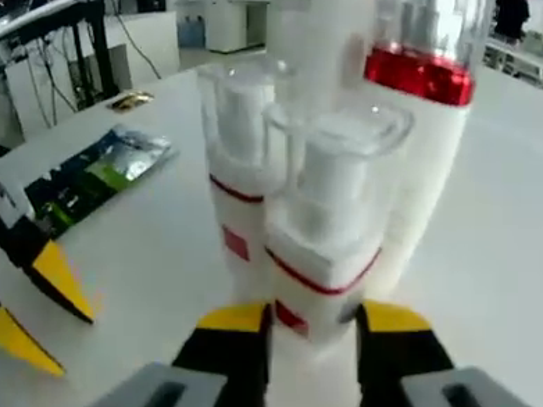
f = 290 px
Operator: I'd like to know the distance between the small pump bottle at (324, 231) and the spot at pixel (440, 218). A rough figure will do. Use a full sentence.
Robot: Taking depth into account, the small pump bottle at (324, 231) and the spot at pixel (440, 218) are 0.16 m apart.
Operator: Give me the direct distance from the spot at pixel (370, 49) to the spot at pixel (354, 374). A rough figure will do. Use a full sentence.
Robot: As the crow flies, the spot at pixel (370, 49) to the spot at pixel (354, 374) is 0.14 m.
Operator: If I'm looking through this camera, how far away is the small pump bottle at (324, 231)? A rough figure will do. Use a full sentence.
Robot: The scene depth at the small pump bottle at (324, 231) is 0.08 m.
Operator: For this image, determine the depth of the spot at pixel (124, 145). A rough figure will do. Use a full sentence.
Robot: The spot at pixel (124, 145) appears at a camera distance of 0.28 m.
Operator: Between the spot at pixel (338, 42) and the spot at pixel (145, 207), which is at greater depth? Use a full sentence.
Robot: Comparing the spot at pixel (338, 42) with the spot at pixel (145, 207), the object at greater depth is the spot at pixel (145, 207).
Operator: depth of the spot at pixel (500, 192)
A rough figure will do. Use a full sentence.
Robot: The spot at pixel (500, 192) appears at a camera distance of 0.22 m.
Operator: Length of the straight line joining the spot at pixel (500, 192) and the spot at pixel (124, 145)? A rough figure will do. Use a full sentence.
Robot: Between the spot at pixel (500, 192) and the spot at pixel (124, 145), the distance is 0.39 m.
